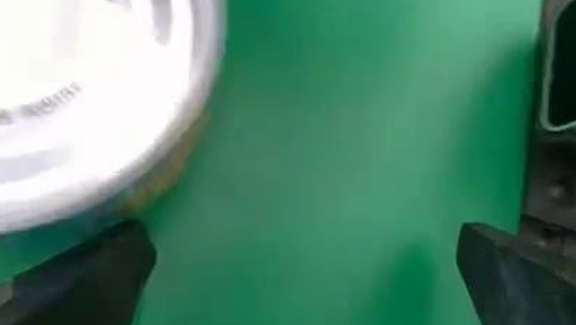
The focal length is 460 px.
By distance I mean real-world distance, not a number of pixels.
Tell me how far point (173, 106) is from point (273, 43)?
4.9 cm

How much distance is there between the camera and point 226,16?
4.82 inches

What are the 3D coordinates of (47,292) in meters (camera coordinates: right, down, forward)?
(-0.037, 0.020, 0.068)

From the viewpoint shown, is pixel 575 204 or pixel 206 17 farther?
pixel 575 204

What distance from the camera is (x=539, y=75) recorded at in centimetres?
13.8

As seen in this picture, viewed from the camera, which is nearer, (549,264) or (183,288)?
(549,264)

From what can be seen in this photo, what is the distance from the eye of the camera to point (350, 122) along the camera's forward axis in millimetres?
122

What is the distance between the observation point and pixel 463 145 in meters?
0.127

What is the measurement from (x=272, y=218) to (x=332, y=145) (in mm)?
25

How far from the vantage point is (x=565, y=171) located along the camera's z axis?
12.9 cm

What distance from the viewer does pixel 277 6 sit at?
12.6cm

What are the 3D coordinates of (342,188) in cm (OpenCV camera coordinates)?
(1.3, 0.6, 11.8)

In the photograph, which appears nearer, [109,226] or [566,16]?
[109,226]

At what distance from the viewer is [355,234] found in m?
0.115

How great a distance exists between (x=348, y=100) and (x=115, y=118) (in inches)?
2.53

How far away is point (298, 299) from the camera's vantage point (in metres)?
0.109

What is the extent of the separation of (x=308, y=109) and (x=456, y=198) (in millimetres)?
45

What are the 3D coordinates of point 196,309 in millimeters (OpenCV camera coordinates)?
(-21, 33, 104)

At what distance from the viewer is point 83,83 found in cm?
7.9

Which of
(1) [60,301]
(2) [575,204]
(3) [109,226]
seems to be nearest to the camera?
(1) [60,301]

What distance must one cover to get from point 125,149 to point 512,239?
78 mm

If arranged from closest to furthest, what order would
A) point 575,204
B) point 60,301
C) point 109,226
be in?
point 60,301 → point 109,226 → point 575,204

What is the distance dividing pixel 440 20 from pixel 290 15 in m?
0.044
